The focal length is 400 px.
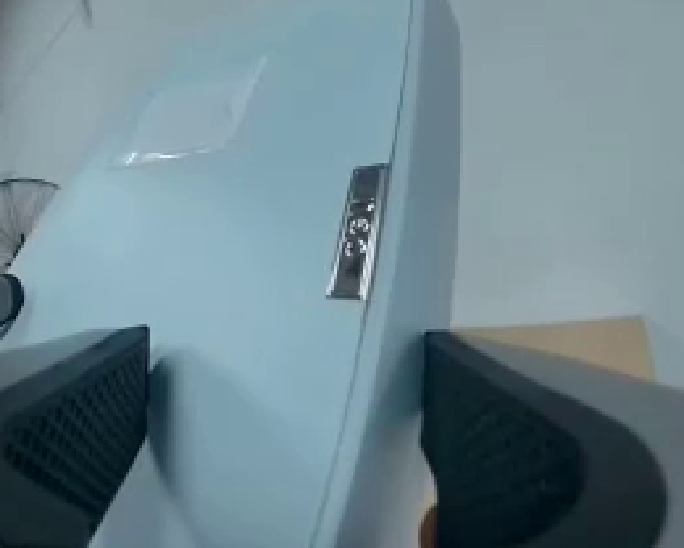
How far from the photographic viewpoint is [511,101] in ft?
2.540

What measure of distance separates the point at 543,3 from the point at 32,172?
303.5 cm

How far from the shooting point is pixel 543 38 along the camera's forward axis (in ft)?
2.270

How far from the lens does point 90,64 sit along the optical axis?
1508mm

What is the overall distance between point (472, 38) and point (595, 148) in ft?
1.152

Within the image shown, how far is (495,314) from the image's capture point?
959mm

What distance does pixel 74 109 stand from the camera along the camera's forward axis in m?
1.690

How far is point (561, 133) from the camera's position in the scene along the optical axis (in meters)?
0.750

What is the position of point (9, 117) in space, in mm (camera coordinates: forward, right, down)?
(2294, -2600, -1053)

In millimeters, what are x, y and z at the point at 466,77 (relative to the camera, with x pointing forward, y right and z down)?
(797, 290, -415)

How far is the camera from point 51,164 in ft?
6.652

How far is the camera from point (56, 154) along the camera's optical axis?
1.947 m

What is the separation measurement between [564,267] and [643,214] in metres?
0.195

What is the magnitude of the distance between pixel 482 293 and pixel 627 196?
380 mm

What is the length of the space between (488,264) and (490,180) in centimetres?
19.4

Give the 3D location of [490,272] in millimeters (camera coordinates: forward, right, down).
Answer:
(932, 342, 7)

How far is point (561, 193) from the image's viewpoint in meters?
0.794

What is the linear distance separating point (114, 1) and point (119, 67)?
321 millimetres
